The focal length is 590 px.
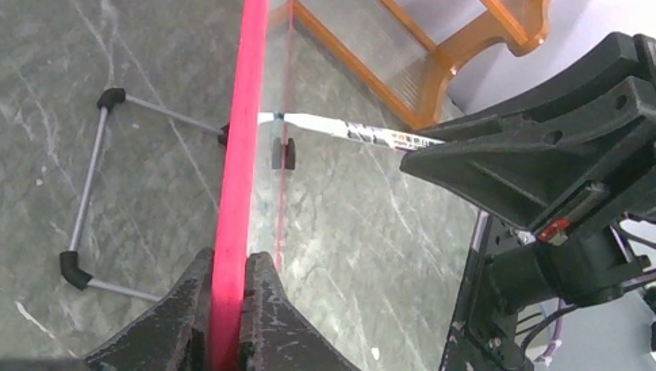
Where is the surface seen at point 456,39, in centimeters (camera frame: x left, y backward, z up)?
(-15.2, -73.0, 17.5)

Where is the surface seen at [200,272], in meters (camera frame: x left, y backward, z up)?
(0.027, -0.121, -0.018)

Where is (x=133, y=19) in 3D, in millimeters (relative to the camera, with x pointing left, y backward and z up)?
(161, -466, 136)

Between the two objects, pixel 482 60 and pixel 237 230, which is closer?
pixel 237 230

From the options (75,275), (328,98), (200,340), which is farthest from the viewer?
(328,98)

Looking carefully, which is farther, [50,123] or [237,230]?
[50,123]

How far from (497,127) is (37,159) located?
0.280m

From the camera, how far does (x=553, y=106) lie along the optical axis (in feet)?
1.044

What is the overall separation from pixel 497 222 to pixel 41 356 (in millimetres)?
545

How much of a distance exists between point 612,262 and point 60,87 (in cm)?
49.9

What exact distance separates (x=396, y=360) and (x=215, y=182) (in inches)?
8.85

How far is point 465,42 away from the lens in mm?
716

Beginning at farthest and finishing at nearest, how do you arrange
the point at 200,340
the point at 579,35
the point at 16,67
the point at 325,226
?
the point at 579,35 → the point at 325,226 → the point at 16,67 → the point at 200,340

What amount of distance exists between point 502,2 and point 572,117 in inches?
16.47

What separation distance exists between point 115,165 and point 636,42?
319 mm

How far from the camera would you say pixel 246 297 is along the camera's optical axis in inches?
4.30

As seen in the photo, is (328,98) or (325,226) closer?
(325,226)

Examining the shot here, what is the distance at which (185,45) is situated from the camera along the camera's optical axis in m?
0.496

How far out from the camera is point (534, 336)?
0.663 meters

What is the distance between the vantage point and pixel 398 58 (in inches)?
28.69

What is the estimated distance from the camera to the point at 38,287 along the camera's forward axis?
0.327 metres

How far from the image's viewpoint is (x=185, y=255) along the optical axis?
1.343 ft

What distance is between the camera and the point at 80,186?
0.372 m
